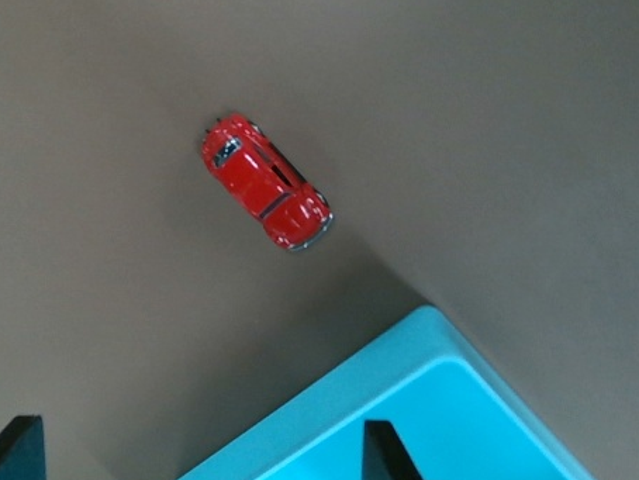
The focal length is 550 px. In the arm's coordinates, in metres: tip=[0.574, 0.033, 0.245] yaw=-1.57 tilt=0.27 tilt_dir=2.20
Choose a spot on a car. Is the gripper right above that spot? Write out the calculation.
Car: pixel (242, 159)
Spot straight below the gripper: (297, 228)
Error right in the picture ≈ -0.039 m
Error up in the picture ≈ 0.048 m
Picture right, in the arm's axes = (cos(yaw), sin(yaw)) = (cos(-1.57), sin(-1.57)) = (0.001, -1.000)
Picture up, in the arm's axes = (-sin(yaw), cos(yaw)) = (1.000, 0.001)
Move = error right × picture right + error up × picture up = -0.039 × (0.001, -1.000) + 0.048 × (1.000, 0.001) = (0.048, 0.039) m
Goal = tip + move = (0.574, 0.033) + (0.048, 0.039) = (0.622, 0.072) m
Distance to move = √(0.048² + 0.039²) = 0.062 m
Lined up (within 0.02 m)? 0.062 ≥ 0.02, so no
